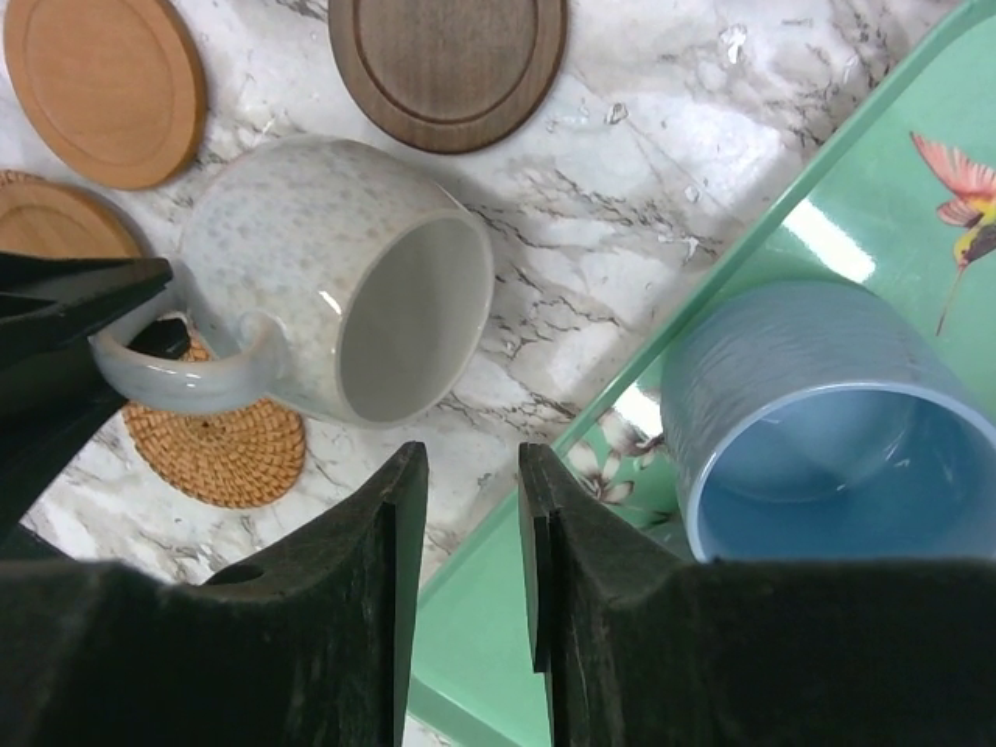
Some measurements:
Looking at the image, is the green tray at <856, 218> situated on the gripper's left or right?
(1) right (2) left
(1) right

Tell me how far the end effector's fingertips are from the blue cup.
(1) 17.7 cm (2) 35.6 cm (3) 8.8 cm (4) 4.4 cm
(1) 17.7 cm

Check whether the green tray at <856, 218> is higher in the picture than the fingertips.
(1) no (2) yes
(2) yes

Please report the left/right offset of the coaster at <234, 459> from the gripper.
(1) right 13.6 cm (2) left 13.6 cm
(2) left 13.6 cm

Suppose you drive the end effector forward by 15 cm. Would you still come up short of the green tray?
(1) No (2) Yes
(1) No

